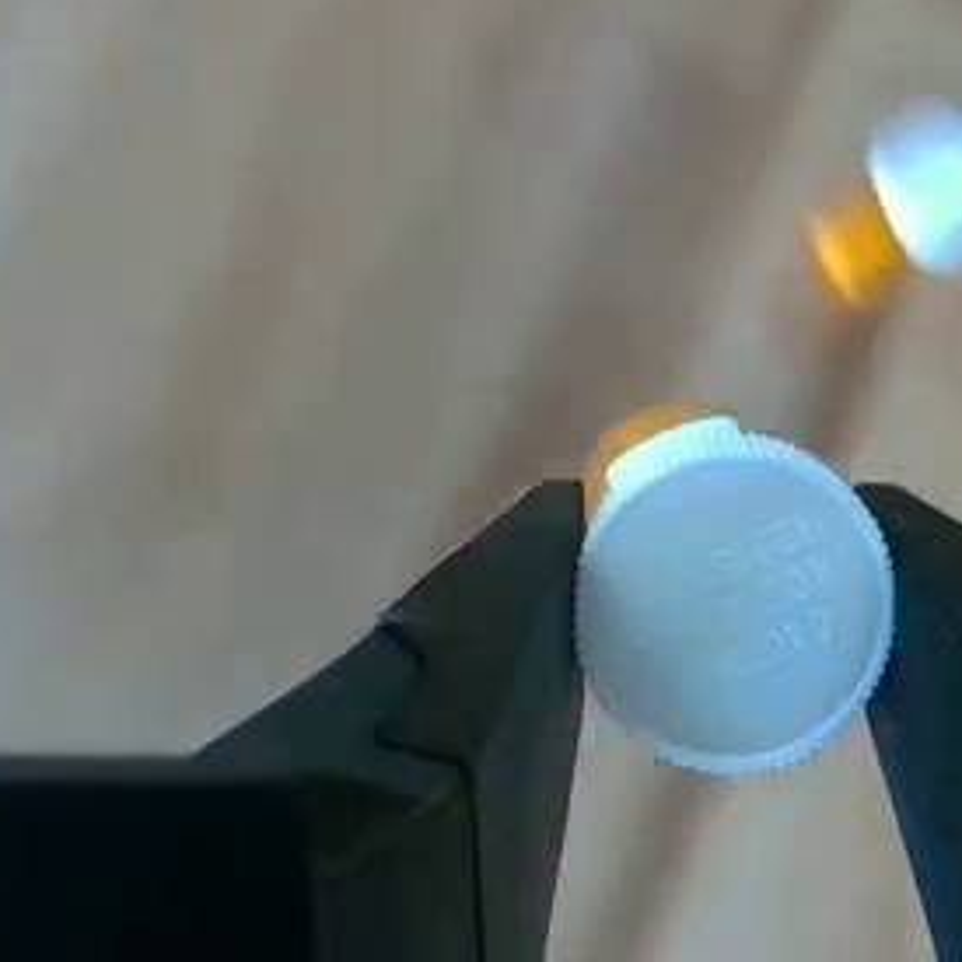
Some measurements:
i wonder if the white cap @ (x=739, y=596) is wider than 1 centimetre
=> Yes.
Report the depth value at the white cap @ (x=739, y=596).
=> Its depth is about 9.3 centimetres.
